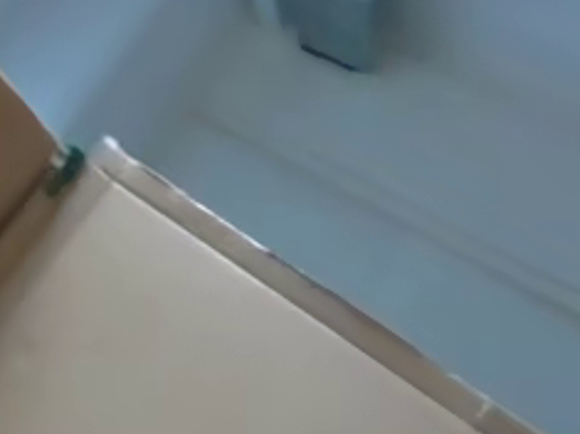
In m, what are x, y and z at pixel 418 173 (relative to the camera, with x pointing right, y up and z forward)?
(0.396, 0.134, 2.669)

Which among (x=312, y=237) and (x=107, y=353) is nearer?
(x=107, y=353)

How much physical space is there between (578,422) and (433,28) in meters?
1.260

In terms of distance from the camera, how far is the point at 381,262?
8.482ft

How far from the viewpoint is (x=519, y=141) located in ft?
8.746

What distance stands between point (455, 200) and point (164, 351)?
189.9 cm

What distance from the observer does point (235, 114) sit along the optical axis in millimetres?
2788

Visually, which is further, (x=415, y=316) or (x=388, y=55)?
(x=388, y=55)

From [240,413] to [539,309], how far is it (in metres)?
1.844

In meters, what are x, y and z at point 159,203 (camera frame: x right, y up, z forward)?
(-0.154, 0.015, 0.922)

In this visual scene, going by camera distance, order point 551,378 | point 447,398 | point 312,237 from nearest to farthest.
point 447,398, point 551,378, point 312,237

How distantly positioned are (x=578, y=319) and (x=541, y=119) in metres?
0.641

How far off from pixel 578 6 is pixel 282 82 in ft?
3.094

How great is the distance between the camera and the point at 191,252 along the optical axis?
0.894 metres

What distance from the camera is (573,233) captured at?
255.8 centimetres

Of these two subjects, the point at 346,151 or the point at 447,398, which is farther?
the point at 346,151

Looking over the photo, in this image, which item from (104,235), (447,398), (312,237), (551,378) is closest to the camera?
(447,398)

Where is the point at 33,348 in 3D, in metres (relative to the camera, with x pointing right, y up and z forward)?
(-0.287, -0.148, 0.860)

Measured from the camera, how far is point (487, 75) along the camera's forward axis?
8.736 ft

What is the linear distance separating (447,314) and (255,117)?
91.1 cm

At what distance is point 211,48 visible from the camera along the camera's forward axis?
9.109 ft

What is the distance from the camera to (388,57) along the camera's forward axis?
2.806 meters

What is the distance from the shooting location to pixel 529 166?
2640 millimetres
